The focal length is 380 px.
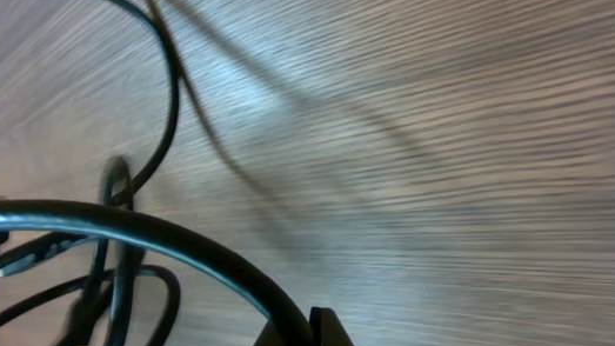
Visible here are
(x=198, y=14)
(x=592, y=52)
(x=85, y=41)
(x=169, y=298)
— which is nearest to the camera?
(x=592, y=52)

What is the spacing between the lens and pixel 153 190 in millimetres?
248

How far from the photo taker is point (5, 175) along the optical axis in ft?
1.169

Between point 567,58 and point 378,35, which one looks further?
point 378,35

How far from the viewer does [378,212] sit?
0.171 m

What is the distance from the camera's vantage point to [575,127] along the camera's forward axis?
125 mm

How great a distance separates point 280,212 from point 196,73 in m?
0.084

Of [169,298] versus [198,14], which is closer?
[198,14]

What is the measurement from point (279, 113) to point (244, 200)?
56mm

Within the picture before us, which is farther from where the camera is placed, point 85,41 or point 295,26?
point 85,41

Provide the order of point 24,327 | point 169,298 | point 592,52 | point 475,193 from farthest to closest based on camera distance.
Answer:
point 24,327 > point 169,298 > point 475,193 > point 592,52

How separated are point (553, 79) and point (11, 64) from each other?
13.76 inches

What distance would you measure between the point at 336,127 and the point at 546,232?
0.298 feet

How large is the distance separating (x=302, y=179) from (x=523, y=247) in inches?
3.86

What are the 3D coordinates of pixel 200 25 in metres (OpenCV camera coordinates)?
(-0.053, -0.072, 0.189)

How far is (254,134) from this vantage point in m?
0.193

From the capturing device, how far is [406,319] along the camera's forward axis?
0.180 meters

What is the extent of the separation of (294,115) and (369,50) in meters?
0.046

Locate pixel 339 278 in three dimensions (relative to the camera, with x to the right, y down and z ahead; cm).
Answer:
(1.6, 5.4, 19.4)

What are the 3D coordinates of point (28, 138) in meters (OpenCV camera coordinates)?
(-0.228, -0.028, 0.310)

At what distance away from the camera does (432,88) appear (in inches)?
5.67

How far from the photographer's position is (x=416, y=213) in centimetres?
16.2

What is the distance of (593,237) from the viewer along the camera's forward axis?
0.131 m
